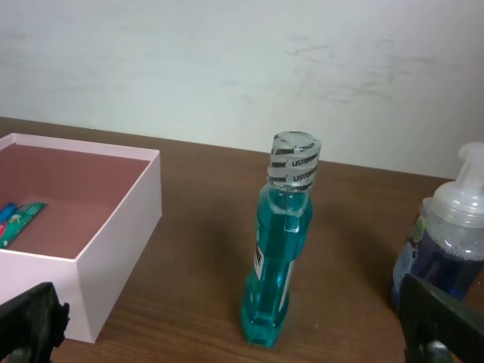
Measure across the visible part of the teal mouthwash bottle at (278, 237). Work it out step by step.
True size ≈ 3.3 cm
Edges: (255, 234), (304, 242)
Size in the image = √((304 − 255)² + (242 − 234)²) = 50 px
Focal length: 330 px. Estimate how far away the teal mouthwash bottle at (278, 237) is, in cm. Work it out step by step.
Depth = focal length × true size / size in the image = 330 × 3.3 / 50 = 21.8 cm
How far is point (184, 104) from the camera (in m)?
0.620
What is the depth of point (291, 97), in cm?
57.1
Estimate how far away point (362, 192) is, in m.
0.519
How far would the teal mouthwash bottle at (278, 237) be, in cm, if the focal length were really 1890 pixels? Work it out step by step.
Depth = focal length × true size / size in the image = 1890 × 3.3 / 50 = 124.7 cm
